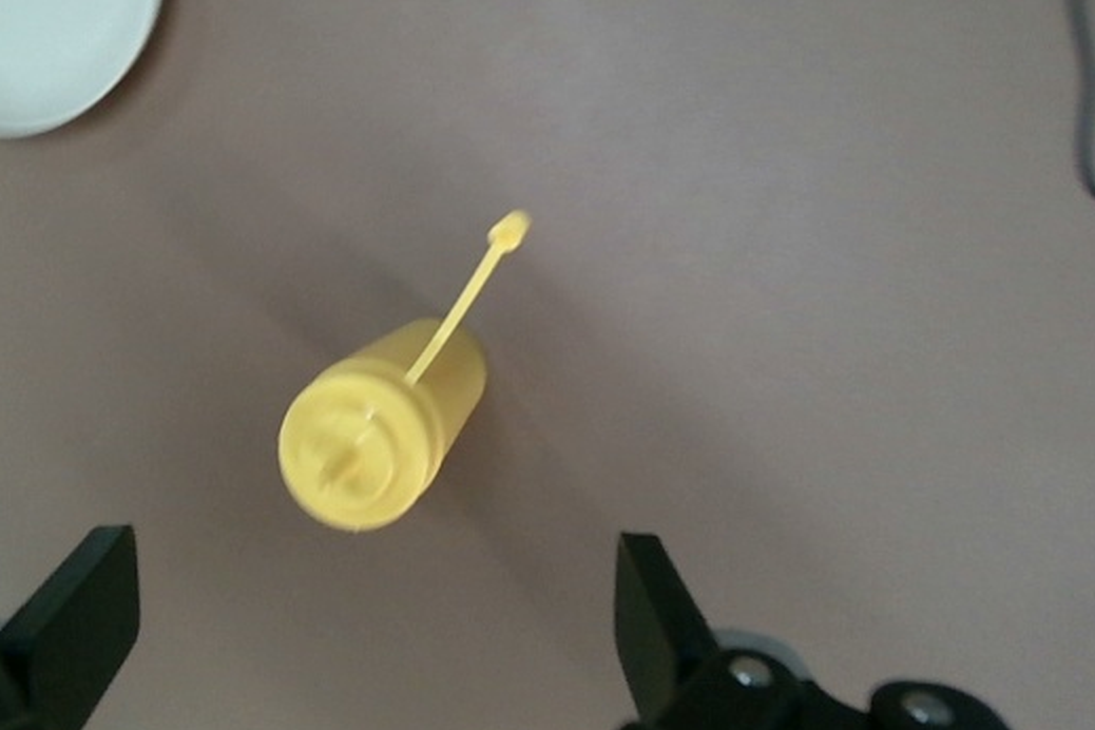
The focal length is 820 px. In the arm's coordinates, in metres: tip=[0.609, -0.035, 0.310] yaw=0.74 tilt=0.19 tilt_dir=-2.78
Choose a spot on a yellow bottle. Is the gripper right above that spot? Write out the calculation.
Yellow bottle: at (370, 431)
Where the gripper would land: (510, 334)
Error right in the picture: about -0.038 m
Error up in the picture: about -0.013 m
Picture right, in the arm's axes = (cos(yaw), sin(yaw)) = (cos(0.74), sin(0.74)) = (0.738, 0.674)
Picture up, in the arm's axes = (-sin(yaw), cos(yaw)) = (-0.674, 0.738)
Move = error right * picture right + error up * picture up = -0.038 * (0.738, 0.674) + (-0.013) * (-0.674, 0.738) = (-0.019, -0.035) m
Target = tip + move = (0.609, -0.035) + (-0.019, -0.035) = (0.590, -0.070) m
Distance to move = sqrt((-0.019)^2 + (-0.035)^2) = 0.040 m
Lined up (within 0.02 m)? 0.040 >= 0.02, so no
